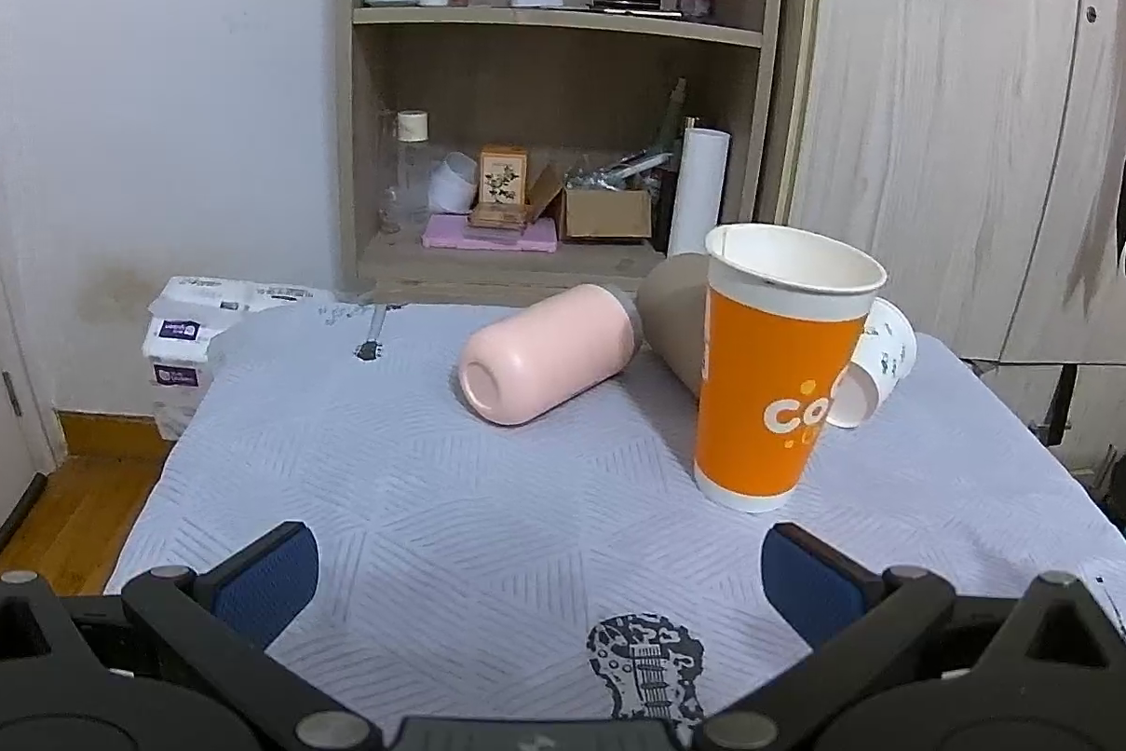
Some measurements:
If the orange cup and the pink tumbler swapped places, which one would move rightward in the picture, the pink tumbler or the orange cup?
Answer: the pink tumbler
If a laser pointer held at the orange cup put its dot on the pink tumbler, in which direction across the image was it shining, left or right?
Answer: left
